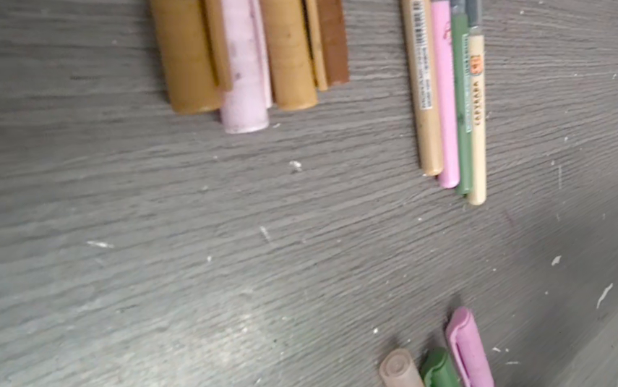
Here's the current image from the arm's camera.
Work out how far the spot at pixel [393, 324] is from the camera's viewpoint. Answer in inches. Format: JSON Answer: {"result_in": 8.9}
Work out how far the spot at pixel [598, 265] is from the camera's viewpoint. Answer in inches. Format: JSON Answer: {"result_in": 14.3}
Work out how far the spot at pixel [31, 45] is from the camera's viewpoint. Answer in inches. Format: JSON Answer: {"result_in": 5.4}
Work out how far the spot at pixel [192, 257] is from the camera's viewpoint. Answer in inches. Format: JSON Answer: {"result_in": 6.7}
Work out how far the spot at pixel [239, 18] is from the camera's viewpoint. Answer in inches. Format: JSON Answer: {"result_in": 5.9}
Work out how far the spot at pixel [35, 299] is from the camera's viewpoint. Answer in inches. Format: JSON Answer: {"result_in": 5.9}
